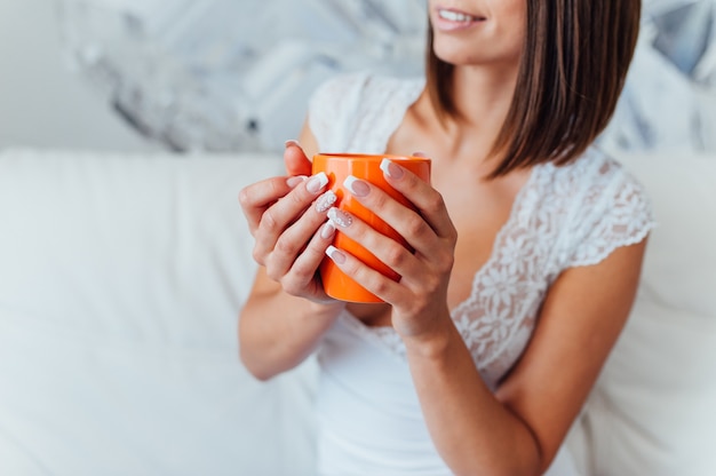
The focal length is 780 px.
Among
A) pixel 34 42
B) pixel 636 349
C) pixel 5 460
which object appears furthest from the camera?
pixel 34 42

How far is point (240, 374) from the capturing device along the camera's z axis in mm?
1451

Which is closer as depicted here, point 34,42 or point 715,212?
point 715,212

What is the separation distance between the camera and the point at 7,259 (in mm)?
1427

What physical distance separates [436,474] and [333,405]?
18 cm

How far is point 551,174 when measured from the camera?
116 centimetres

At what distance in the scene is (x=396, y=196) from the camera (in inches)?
27.8

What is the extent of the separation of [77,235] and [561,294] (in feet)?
2.94

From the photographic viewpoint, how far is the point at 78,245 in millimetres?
1455

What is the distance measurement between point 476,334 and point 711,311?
1.78ft

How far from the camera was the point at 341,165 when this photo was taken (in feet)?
2.31

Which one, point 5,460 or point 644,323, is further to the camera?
point 644,323

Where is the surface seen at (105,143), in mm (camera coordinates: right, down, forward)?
(-601, -225, 1853)

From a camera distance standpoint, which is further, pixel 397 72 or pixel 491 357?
pixel 397 72

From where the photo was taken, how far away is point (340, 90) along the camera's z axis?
3.98ft

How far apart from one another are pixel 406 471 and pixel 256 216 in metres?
0.50

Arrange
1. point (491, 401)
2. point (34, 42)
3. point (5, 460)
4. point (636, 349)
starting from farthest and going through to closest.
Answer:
point (34, 42)
point (636, 349)
point (5, 460)
point (491, 401)

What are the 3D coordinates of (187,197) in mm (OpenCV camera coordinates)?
(-341, -81, 1549)

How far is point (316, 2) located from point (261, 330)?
0.98 metres

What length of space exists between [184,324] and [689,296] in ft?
3.04

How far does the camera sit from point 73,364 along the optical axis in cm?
137

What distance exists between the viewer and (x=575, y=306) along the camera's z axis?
1096 millimetres

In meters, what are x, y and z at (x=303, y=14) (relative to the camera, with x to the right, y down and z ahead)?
(-0.12, -0.51, 1.79)
